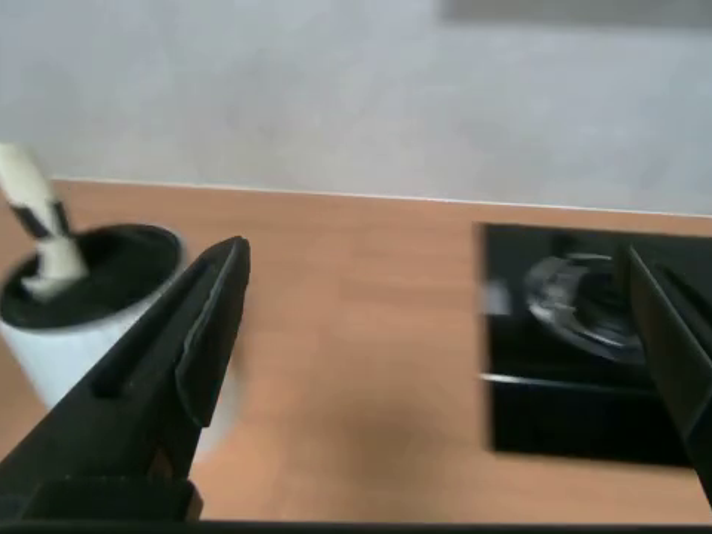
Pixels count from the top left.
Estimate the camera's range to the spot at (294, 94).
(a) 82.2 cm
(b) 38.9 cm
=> a
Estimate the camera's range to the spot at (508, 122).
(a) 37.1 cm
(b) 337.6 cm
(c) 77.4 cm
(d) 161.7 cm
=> c
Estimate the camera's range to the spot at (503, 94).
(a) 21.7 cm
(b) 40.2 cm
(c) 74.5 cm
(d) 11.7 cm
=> c
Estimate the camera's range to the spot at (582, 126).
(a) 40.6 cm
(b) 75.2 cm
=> b
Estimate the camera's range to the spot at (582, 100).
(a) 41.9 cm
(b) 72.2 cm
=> b
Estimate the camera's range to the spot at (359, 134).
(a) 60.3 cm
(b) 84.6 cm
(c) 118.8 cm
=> b
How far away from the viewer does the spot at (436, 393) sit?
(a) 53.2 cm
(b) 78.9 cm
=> a
